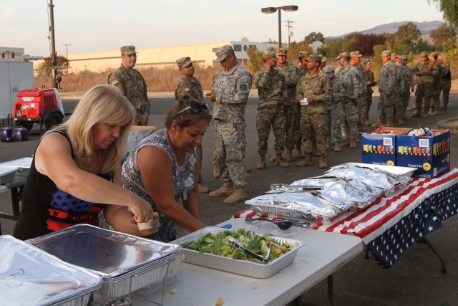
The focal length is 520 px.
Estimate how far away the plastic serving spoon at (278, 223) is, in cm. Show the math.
Opposite edges: (245, 221), (292, 225)
Physical size across the view ≈ 24.4 cm
Size in the image = √((292 - 245)² + (225 - 221)²) = 47 px
Distance from the camera = focal length · physical size / size in the image = 520 · 24.4 / 47 = 270.0 cm
